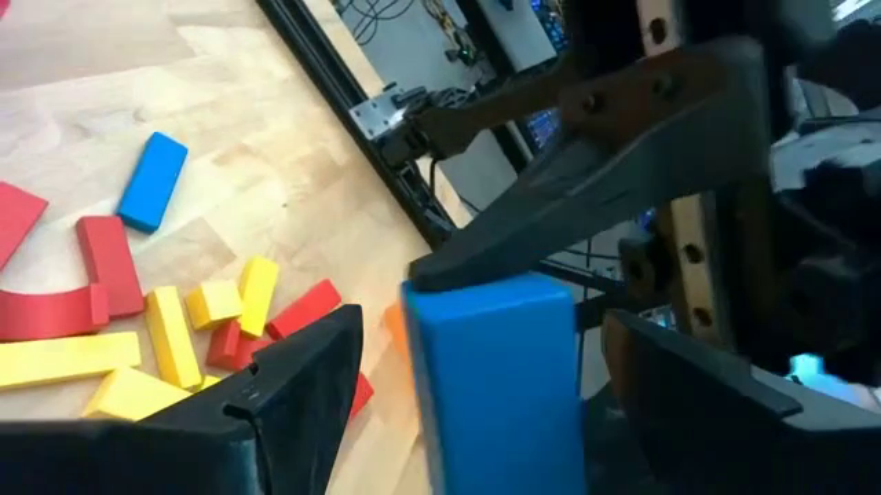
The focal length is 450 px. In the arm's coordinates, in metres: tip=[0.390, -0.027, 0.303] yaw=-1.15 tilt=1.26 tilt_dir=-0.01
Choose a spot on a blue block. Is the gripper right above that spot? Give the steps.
Blue block: at (489, 392)
Spot straight below the gripper: below the picture
Error right in the picture ≈ -0.013 m
Error up in the picture ≈ -0.023 m, ignoring height (the point only appears above the landing spot because of the viewpoint)
Picture right, in the arm's axes = (cos(yaw), sin(yaw)) = (cos(-1.15), sin(-1.15)) = (0.408, -0.913)
Picture up, in the arm's axes = (-sin(yaw), cos(yaw)) = (0.913, 0.408)
Move = error right × picture right + error up × picture up = -0.013 × (0.408, -0.913) + (-0.023) × (0.913, 0.408) = (-0.026, 0.002) m
New position = tip + move = (0.390, -0.027) + (-0.026, 0.002) = (0.364, -0.025) m
Distance to move = √((-0.026)² + 0.002²) = 0.026 m
Lined up (within 0.02 m)? 0.026 ≥ 0.02, so no
